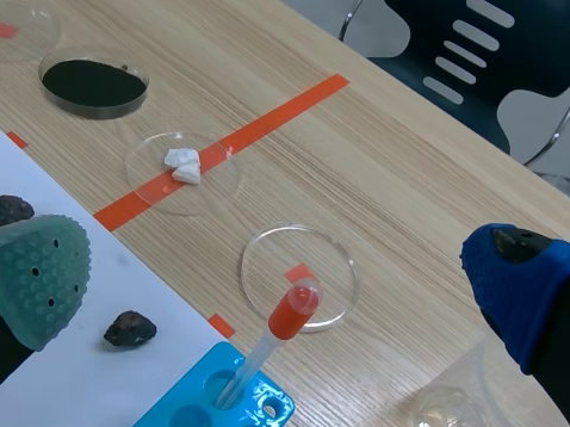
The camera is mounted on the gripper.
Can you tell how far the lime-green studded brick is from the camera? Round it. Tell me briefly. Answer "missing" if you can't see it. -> missing
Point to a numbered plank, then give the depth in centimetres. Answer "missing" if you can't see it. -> missing
